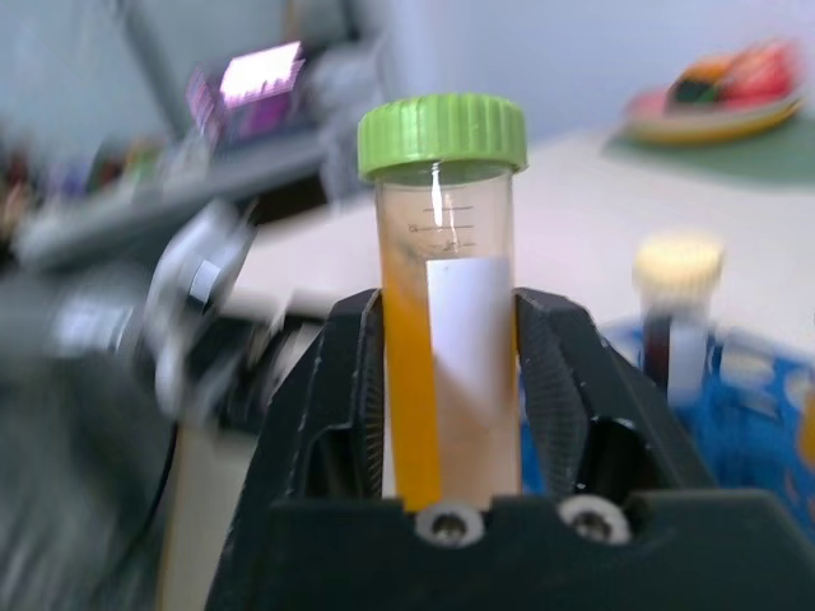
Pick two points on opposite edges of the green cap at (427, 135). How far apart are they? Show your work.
Actual span ≈ 3.3 cm
Edges: (359, 139), (524, 130)
Span in pixels = √((524 − 359)² + (139 − 130)²) = 165 px
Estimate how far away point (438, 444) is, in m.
0.101
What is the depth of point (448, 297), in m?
0.095
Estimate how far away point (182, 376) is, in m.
0.242
